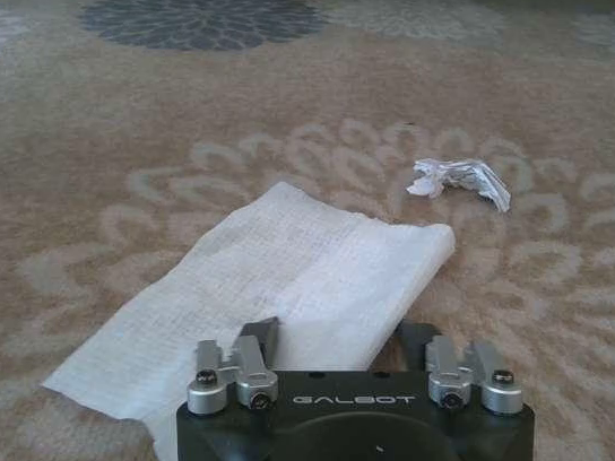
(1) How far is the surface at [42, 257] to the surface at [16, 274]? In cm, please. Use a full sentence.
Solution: As the crow flies, the surface at [42, 257] to the surface at [16, 274] is 1.6 centimeters.
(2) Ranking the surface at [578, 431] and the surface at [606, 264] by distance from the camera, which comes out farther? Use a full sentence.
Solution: Between the surface at [578, 431] and the surface at [606, 264], the greater distance from the camera belongs to the surface at [606, 264].
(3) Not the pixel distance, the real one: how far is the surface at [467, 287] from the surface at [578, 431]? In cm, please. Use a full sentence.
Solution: Between the surface at [467, 287] and the surface at [578, 431], the distance is 8.7 centimeters.
